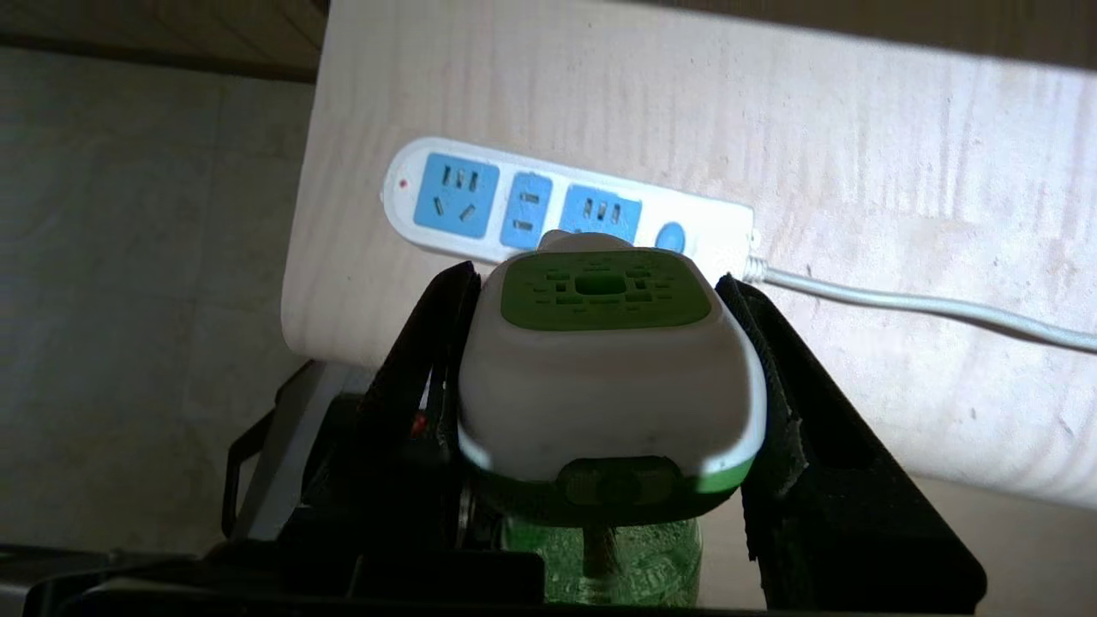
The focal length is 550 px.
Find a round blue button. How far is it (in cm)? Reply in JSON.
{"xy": [672, 234], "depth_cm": 25.3}
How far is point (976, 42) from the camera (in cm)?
26.6
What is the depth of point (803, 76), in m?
0.28
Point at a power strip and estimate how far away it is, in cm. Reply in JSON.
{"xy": [474, 200], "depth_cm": 26.1}
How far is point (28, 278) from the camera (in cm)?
120.3
